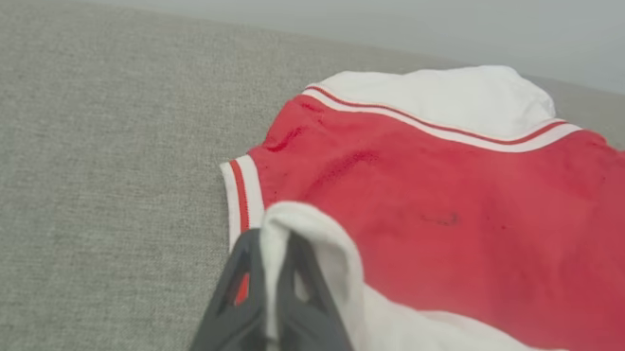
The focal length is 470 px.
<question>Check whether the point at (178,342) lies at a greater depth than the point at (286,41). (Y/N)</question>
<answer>N</answer>
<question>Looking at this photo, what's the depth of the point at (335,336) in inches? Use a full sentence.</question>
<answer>The distance between the lens and the point at (335,336) is 2.9 inches.</answer>
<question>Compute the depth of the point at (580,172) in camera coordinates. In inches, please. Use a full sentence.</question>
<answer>The depth of the point at (580,172) is 10.5 inches.</answer>
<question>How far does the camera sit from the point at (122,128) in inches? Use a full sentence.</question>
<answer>The point at (122,128) appears at a camera distance of 8.7 inches.</answer>
